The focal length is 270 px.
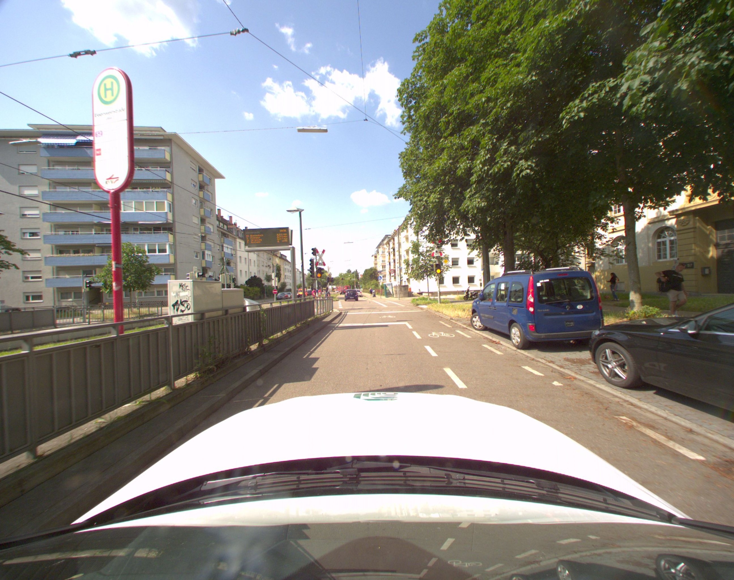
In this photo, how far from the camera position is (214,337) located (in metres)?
4.45

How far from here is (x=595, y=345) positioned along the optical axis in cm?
446

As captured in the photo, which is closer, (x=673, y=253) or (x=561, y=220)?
(x=561, y=220)

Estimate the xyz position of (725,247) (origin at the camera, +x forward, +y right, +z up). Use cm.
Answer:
(1594, 2048, 234)

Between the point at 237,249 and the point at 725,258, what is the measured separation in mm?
68522

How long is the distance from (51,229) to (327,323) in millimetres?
47257

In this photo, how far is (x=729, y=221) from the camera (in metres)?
15.6

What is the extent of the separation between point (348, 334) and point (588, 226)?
14565 millimetres

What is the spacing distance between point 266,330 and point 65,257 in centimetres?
4601

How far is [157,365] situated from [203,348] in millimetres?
837

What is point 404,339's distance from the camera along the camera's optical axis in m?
7.92

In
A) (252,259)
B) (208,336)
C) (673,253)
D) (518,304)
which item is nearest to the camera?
(208,336)

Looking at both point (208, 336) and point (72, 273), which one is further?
point (72, 273)

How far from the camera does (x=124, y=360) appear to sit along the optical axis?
2.90m

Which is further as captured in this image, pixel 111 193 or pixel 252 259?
pixel 252 259

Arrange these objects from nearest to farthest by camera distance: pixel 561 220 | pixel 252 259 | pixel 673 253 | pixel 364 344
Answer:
pixel 364 344 < pixel 561 220 < pixel 673 253 < pixel 252 259

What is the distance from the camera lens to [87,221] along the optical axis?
34.9 meters

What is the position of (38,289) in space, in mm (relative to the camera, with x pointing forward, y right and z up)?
(35506, -43139, -137)

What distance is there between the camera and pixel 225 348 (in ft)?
15.5

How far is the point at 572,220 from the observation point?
16183 millimetres

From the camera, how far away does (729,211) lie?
608 inches

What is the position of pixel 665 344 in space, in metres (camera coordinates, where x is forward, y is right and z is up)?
(3.33, 3.57, -0.67)

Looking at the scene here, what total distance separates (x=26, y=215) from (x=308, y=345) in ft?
171
